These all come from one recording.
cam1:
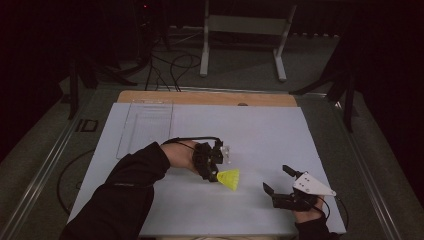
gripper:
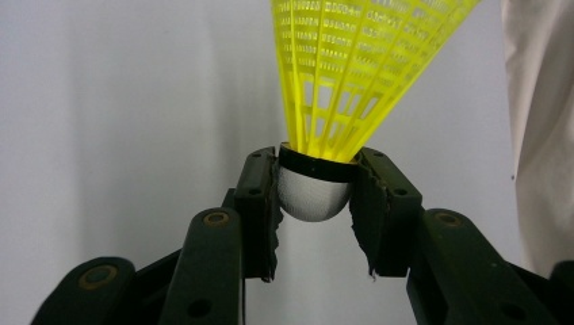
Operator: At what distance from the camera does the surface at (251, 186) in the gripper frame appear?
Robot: ~8.2 cm.
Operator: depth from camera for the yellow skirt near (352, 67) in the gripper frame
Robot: ~7.7 cm.
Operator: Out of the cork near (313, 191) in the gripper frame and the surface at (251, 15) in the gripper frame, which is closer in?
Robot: The cork near (313, 191) in the gripper frame.
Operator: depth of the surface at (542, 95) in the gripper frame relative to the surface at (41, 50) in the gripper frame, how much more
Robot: ~3.7 cm.
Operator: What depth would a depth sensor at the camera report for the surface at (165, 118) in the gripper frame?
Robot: ~17.3 cm.
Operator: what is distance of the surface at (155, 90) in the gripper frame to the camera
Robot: ~17.3 cm.
